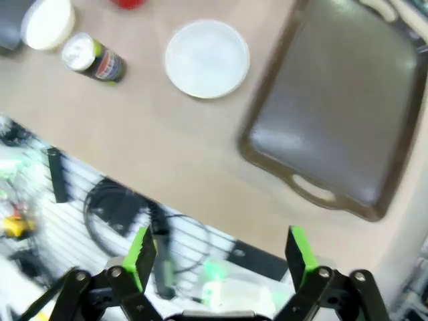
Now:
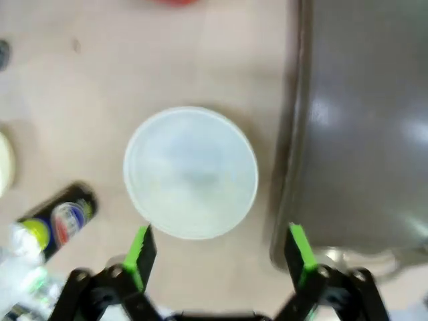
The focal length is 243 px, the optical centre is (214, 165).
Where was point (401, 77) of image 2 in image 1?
[350, 64]
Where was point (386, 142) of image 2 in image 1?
[332, 97]
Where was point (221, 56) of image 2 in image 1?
[246, 19]
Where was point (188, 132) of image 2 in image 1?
[212, 49]
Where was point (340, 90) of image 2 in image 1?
[307, 57]
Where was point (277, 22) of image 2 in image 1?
[282, 14]
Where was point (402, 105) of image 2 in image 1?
[348, 80]
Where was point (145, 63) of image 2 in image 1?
[202, 8]
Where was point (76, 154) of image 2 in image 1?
[130, 42]
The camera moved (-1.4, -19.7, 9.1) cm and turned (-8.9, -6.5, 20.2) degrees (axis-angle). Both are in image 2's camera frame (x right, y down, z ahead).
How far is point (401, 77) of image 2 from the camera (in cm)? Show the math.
Same point in image 1: (350, 64)
Lens distortion: too large to triangulate
Estimated depth ≈ 18.4 cm
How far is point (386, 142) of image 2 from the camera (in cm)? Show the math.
Same point in image 1: (332, 97)
Lens distortion: too large to triangulate
Estimated depth ≈ 20.7 cm
